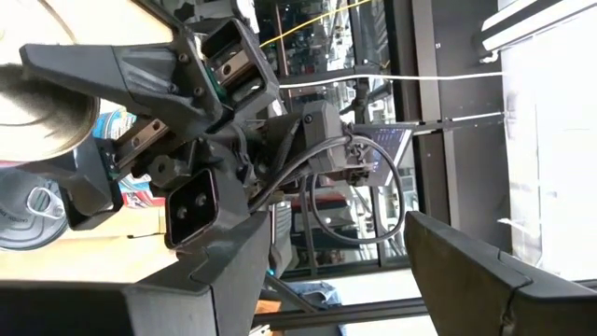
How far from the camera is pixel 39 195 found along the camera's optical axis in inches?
8.84

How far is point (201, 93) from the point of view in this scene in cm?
16.5

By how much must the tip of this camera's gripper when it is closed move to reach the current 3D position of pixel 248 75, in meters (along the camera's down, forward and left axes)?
(-0.075, 0.066, 0.041)

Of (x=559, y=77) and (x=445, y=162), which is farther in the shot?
(x=445, y=162)

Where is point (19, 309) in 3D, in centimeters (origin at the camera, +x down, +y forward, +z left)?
(1.6, 3.5, 3.3)

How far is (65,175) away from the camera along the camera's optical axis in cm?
17.4

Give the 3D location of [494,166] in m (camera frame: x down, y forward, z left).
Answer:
(-0.038, 2.321, -1.501)

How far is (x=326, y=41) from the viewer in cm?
283.3

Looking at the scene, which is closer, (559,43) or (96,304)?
(96,304)

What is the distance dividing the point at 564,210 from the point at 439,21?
61.03 inches

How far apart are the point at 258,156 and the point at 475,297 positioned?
20.2cm

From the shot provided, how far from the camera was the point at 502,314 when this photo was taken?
2.27 inches

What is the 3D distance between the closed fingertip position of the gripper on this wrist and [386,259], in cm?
322.6

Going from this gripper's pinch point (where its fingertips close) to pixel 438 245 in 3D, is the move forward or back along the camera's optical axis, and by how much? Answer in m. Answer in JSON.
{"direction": "back", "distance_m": 0.031}

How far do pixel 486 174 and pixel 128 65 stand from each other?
2666 mm

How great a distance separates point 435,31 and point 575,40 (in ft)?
2.517

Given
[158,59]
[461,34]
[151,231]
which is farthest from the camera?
[461,34]

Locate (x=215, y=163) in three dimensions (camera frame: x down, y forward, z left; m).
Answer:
(-0.005, 0.206, 0.059)

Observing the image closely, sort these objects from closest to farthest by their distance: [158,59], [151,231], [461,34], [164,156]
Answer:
[158,59], [164,156], [151,231], [461,34]

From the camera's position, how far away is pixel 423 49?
2087mm

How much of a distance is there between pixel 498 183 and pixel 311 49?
198.7 cm

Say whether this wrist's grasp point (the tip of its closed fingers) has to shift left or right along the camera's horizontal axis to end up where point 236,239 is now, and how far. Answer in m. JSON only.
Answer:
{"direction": "left", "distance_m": 0.027}

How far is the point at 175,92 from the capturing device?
0.166 m

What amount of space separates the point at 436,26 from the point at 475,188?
124.5 cm

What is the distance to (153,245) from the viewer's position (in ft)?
1.621

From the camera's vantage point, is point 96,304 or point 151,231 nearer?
point 96,304

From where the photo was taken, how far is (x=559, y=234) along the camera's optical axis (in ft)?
6.997
